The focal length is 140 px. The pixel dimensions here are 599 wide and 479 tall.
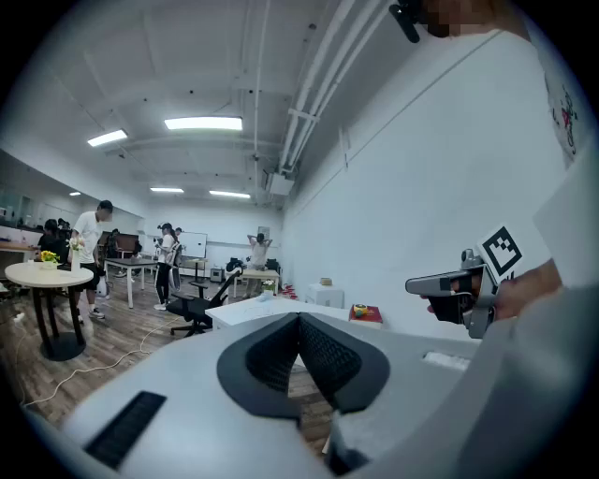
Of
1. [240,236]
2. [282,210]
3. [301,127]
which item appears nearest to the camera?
[301,127]

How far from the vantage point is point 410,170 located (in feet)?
2.281

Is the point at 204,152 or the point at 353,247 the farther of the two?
the point at 204,152

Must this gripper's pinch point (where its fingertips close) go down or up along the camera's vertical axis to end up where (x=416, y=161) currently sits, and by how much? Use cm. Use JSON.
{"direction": "up", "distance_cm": 54.6}

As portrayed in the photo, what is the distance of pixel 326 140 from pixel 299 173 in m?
1.694

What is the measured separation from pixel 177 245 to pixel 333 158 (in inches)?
121.86

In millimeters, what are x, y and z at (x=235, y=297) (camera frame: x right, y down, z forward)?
(-1573, 1397, 3214)

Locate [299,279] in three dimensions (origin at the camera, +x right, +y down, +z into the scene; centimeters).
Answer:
(0.9, 77.4, 286.3)

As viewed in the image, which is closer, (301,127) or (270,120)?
(301,127)

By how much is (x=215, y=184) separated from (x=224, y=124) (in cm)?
323.0

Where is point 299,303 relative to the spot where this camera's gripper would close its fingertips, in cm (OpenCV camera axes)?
(-0.5, 42.7, 93.6)

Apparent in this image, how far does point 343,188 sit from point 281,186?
2.371 m

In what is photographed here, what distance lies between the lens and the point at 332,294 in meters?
1.255

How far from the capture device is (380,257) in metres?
0.929

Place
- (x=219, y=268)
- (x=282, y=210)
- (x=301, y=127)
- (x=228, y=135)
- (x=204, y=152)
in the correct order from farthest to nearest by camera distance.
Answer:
1. (x=282, y=210)
2. (x=219, y=268)
3. (x=204, y=152)
4. (x=228, y=135)
5. (x=301, y=127)

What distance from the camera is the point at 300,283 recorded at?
2.722 m

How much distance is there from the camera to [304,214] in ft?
9.360

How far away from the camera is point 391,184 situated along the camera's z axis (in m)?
0.850

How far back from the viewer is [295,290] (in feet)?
9.974

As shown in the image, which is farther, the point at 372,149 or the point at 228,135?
the point at 228,135

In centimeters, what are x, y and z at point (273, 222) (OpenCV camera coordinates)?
(-104.2, -83.3, 583.0)

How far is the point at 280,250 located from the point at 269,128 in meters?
4.250

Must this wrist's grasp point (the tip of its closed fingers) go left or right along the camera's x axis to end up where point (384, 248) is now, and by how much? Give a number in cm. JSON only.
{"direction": "right", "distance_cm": 59.2}

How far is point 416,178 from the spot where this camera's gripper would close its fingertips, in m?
0.988

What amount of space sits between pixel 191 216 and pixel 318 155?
5.209 m

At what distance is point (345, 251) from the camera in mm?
1365

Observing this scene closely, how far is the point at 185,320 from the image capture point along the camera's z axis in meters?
1.139
